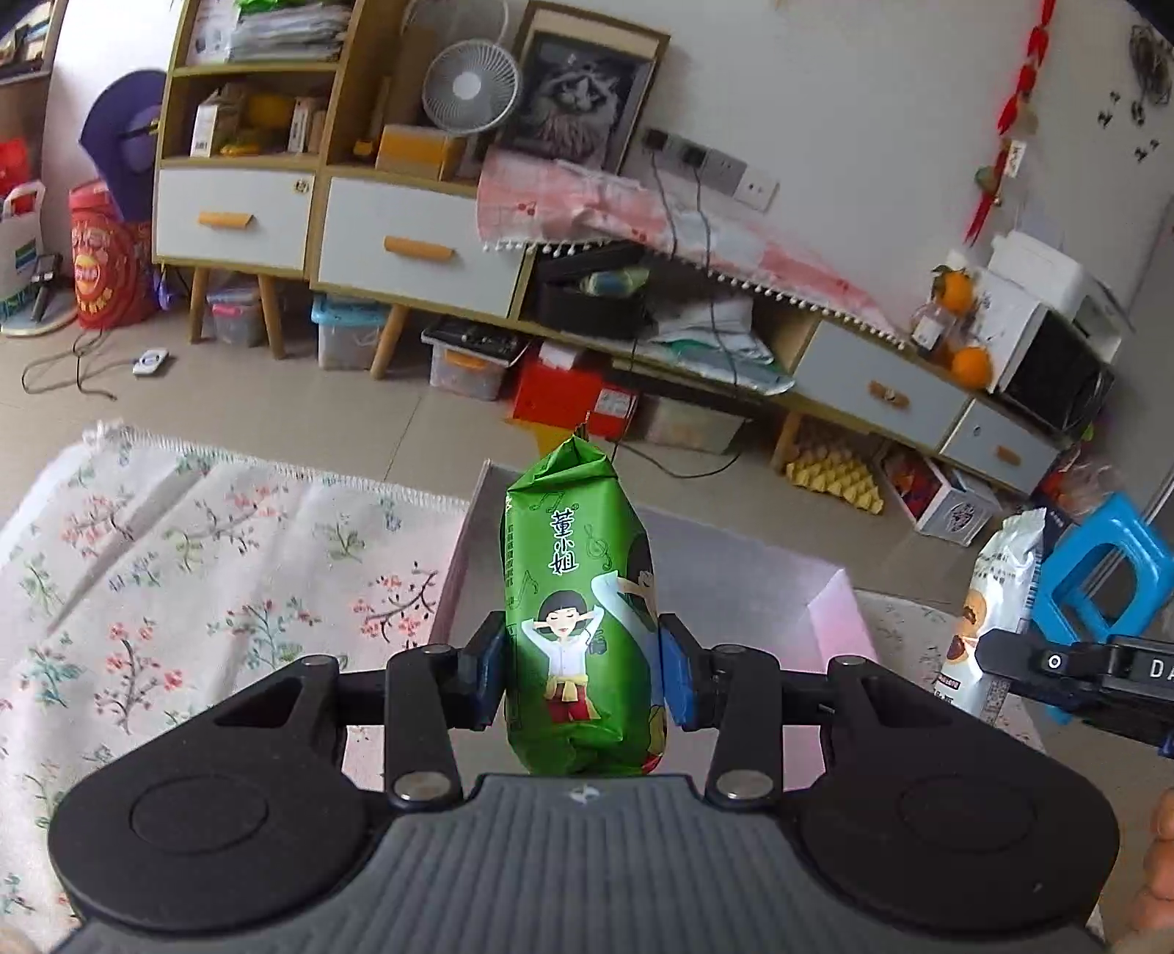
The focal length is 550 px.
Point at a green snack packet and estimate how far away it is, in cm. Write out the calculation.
Location: (580, 617)
Opposite edges: (505, 609), (654, 604)
Size in pixels = √((654 - 505)² + (609 - 604)²) = 149 px
Physical size ≈ 3.7 cm
Distance from the camera = focal length · physical size / size in pixels = 550 · 3.7 / 149 = 13.7 cm
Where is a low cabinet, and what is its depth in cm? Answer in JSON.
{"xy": [412, 243], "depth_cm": 80.3}
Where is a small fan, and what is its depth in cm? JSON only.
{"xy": [470, 89], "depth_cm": 73.5}
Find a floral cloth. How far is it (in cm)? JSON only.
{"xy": [220, 588], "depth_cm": 23.2}
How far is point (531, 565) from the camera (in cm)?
13.9
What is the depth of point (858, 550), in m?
1.058
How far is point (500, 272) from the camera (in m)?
0.851
